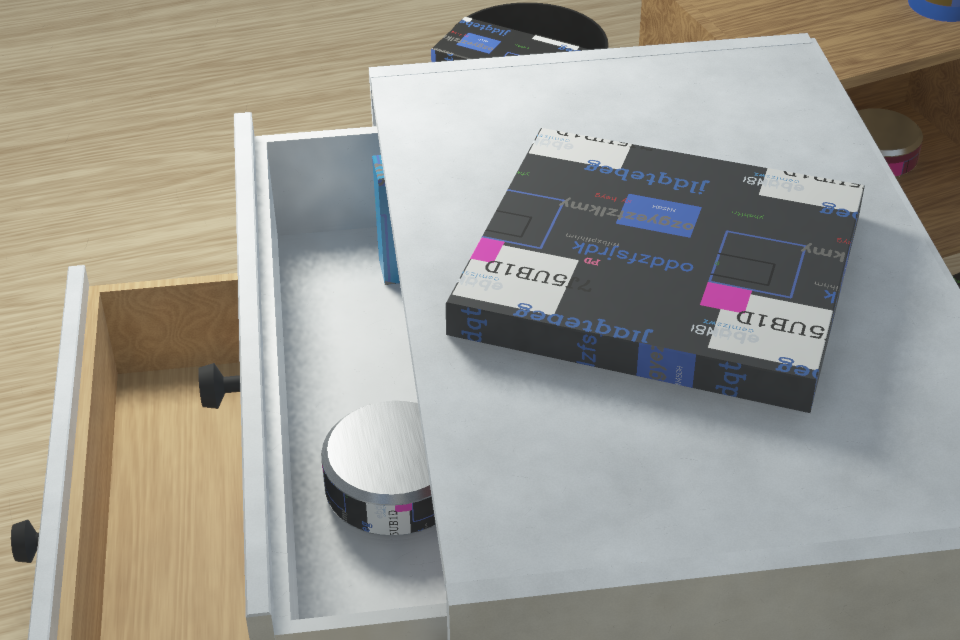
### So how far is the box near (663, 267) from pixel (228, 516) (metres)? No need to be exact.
About 0.38 m apart.

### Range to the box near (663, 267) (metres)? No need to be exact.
That's 0.87 m.

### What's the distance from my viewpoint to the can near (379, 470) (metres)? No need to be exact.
Depth: 0.89 m.

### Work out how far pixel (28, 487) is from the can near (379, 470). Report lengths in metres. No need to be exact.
approx 0.50 m

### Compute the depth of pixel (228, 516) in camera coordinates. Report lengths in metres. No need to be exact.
I'd estimate 1.07 m.

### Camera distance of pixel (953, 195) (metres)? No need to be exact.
Somewhere near 1.56 m.

